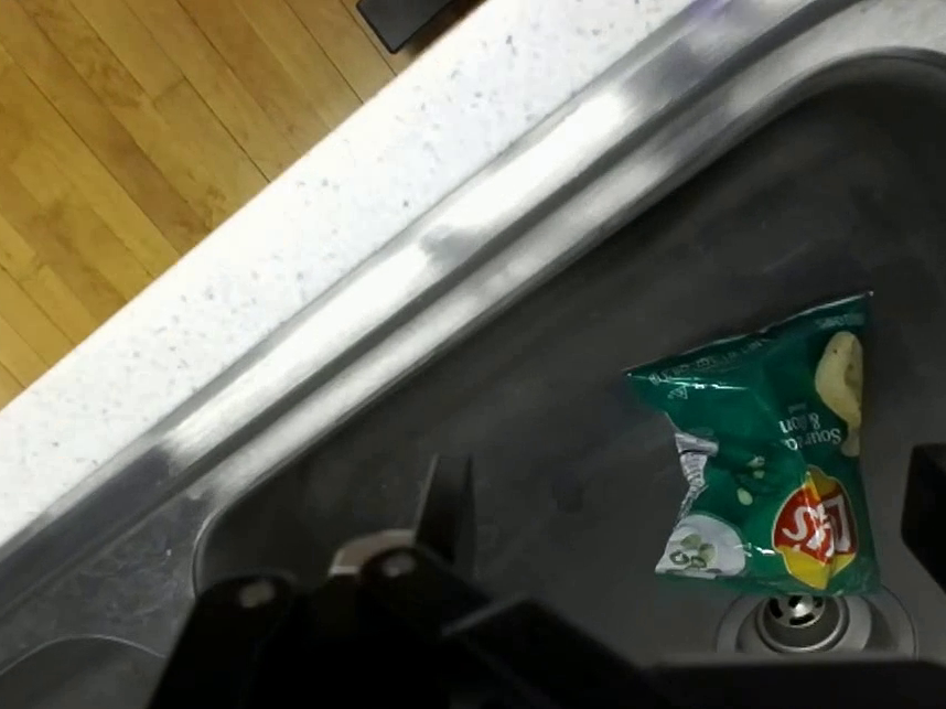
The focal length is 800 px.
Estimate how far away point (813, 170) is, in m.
0.377
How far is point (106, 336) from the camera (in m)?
0.295
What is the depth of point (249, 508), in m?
0.339
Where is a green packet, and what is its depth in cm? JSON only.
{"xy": [758, 395], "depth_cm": 35.1}
